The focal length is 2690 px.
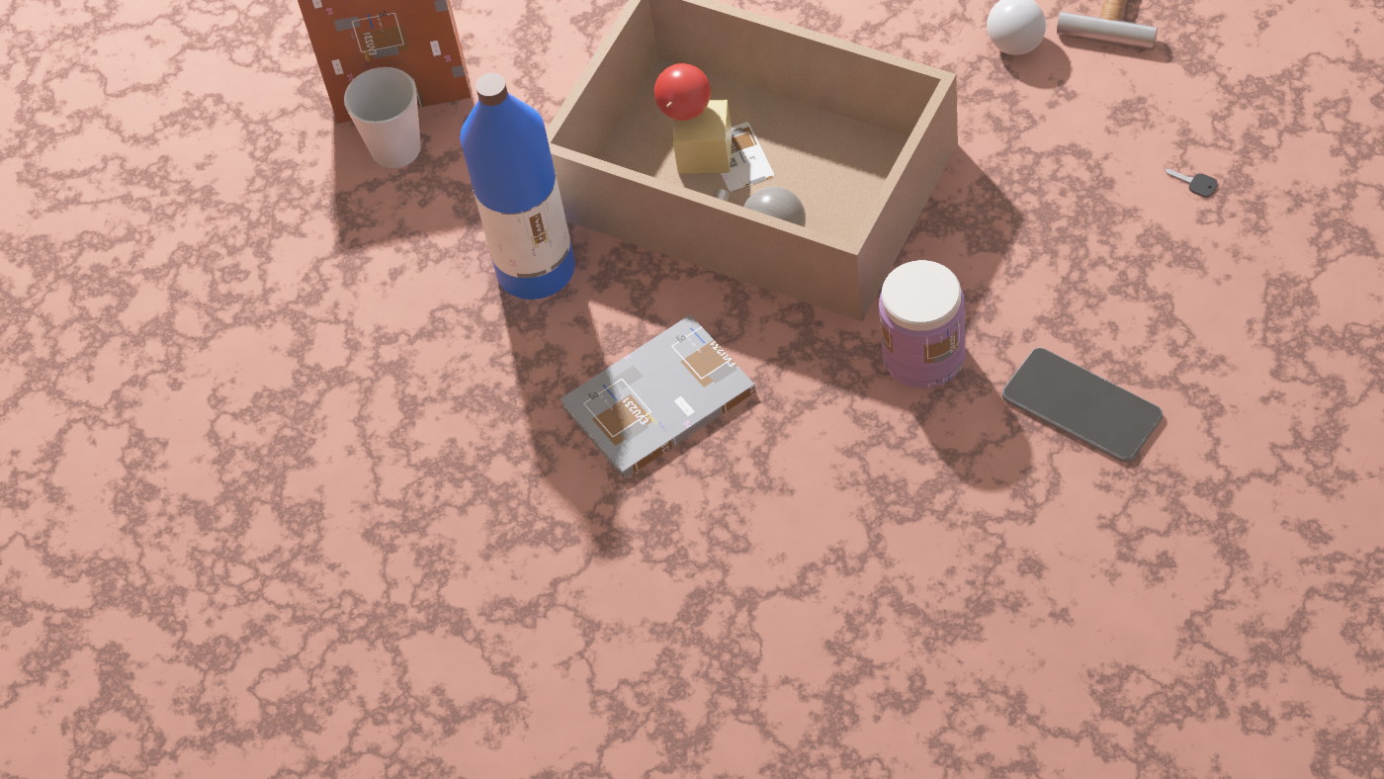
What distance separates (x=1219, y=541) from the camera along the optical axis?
2682mm

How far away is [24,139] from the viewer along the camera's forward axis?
3.126m

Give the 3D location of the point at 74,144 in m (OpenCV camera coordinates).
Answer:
(-0.715, -0.283, 3.114)

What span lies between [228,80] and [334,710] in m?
0.850

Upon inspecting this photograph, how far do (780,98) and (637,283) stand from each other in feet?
0.962

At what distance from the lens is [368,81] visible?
9.889 feet

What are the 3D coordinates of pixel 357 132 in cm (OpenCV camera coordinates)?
(-38.4, -29.4, 308.3)

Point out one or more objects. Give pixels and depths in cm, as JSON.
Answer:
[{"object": "cup", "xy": [386, 115], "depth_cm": 305.8}, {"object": "bottle", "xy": [517, 192], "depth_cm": 277.2}]

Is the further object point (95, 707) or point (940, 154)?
point (940, 154)

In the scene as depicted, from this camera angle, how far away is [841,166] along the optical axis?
2985mm

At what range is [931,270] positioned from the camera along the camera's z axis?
108.36 inches

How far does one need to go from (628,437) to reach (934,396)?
0.323 meters

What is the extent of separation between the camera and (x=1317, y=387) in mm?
2770

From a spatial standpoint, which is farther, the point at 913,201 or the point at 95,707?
the point at 913,201

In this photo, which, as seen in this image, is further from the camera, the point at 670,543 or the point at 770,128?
the point at 770,128

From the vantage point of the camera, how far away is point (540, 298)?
292.7cm

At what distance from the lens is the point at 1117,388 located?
2783 millimetres

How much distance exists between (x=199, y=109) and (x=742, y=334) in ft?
2.383
